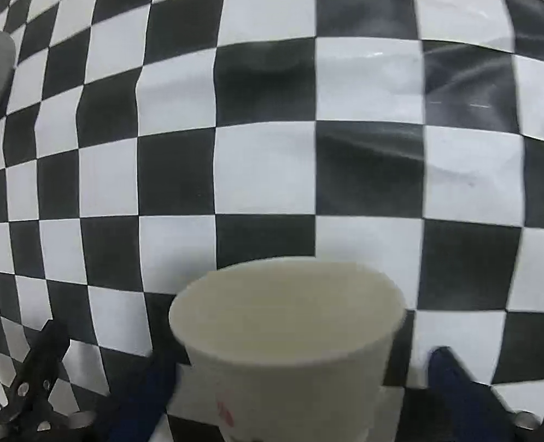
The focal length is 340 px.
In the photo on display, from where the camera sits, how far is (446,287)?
0.433ft

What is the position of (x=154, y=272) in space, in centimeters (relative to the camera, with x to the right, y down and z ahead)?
(-6.1, 2.5, 16.7)

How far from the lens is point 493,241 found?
125 millimetres

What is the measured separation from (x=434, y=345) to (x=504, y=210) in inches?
2.76

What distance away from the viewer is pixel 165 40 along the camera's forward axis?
0.502 ft

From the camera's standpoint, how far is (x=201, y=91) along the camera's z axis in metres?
0.151

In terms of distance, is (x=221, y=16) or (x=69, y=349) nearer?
(x=221, y=16)

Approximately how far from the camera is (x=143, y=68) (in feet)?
0.516

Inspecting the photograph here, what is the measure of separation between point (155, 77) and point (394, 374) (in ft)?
0.622

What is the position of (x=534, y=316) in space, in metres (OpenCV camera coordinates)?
(0.126, 0.043, 0.121)

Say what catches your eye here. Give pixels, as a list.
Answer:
- white paper cup [287,388]

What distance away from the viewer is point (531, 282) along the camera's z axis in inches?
4.76

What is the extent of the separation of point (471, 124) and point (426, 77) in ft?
0.091

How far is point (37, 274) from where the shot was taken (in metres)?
0.194

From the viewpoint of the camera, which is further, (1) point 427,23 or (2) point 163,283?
(2) point 163,283

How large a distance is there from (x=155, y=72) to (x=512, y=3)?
183 millimetres

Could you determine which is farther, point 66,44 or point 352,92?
point 66,44

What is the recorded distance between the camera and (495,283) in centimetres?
12.6
